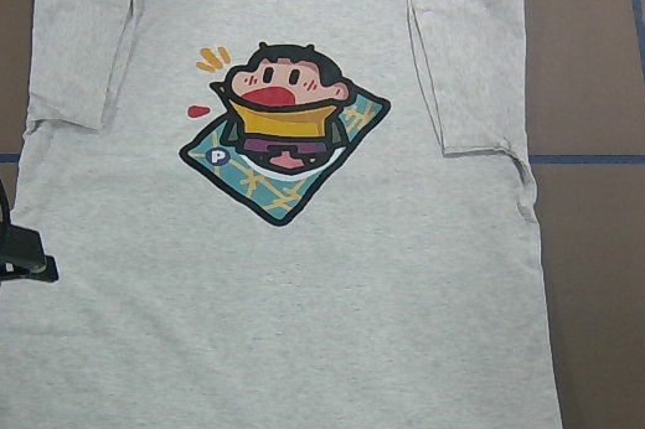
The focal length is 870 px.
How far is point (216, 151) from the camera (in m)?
0.89
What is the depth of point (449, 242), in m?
0.86
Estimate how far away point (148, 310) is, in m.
0.84
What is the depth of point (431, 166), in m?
0.89
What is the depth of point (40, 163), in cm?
88.8
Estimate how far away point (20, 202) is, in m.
0.87
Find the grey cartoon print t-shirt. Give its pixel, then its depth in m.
(275, 174), 0.885 m
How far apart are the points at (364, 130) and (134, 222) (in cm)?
25.6
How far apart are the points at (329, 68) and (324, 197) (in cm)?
15.4
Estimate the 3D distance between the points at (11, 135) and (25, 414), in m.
0.30
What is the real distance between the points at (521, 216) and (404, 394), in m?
0.22
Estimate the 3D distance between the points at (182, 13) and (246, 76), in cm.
10.6
